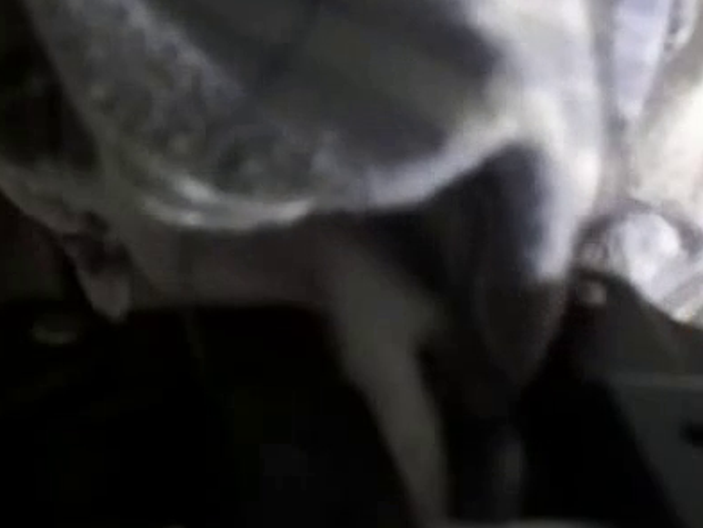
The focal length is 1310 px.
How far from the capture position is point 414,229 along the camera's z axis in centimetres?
12.3

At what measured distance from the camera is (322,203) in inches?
4.39

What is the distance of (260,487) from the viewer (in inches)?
3.77

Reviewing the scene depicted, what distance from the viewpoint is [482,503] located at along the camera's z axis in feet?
0.42

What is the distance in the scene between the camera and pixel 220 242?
0.12m

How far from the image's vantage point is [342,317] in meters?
0.12

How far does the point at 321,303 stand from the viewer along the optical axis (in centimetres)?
12.4
